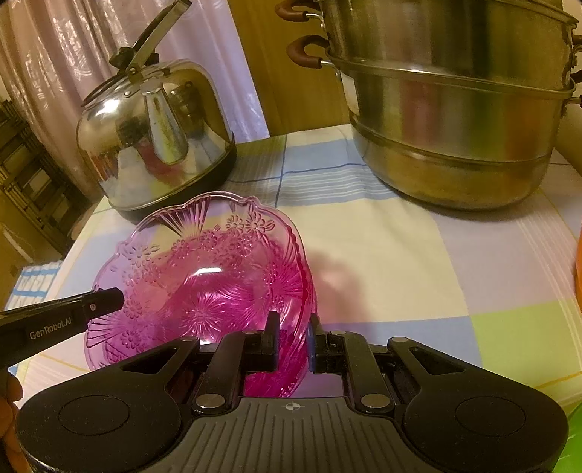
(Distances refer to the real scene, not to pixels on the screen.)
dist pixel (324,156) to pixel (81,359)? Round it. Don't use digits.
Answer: Forty-one centimetres
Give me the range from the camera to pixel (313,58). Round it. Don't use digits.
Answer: Twenty-eight centimetres
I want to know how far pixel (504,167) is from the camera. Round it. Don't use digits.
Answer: Nineteen centimetres
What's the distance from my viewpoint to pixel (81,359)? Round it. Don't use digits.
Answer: Twenty-three centimetres
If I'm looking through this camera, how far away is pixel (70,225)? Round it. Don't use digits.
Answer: One hundred sixty-one centimetres
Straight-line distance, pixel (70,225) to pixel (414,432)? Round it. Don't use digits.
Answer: Two hundred twenty-seven centimetres
